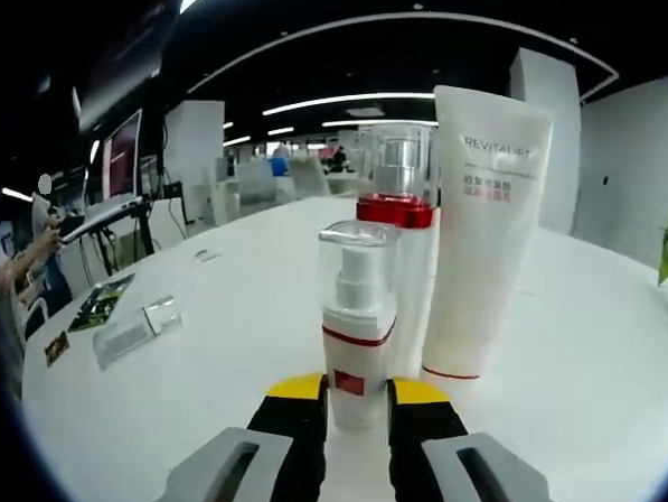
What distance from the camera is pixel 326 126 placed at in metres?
4.786

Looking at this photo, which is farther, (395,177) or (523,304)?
(523,304)

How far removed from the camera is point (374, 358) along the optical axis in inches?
3.39

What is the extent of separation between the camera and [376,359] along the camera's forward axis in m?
0.086

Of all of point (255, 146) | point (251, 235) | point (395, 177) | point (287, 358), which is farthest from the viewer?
point (255, 146)

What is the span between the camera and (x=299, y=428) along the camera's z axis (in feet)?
0.195

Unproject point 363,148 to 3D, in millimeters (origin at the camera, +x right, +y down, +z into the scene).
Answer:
(14, -51, 110)

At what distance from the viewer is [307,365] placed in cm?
17.3

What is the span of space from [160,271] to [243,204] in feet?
7.371

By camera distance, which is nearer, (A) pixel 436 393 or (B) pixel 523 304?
(A) pixel 436 393

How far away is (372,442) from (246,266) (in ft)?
1.023

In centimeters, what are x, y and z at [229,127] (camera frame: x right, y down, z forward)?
(-239.1, -280.4, 444.4)

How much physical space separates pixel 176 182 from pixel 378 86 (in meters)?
4.062

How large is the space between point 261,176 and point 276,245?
2.403 m

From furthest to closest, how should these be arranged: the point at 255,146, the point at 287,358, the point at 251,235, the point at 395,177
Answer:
the point at 255,146 → the point at 251,235 → the point at 287,358 → the point at 395,177

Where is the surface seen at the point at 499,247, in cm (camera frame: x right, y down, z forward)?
(7.0, -0.3, 8.3)

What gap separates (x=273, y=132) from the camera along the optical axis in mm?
4823

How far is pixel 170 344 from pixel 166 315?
0.118ft

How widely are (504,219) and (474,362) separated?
83 millimetres

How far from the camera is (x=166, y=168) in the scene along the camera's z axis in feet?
10.769

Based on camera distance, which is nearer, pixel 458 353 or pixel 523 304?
pixel 458 353

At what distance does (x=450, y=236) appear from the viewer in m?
0.093

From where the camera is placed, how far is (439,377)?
119mm
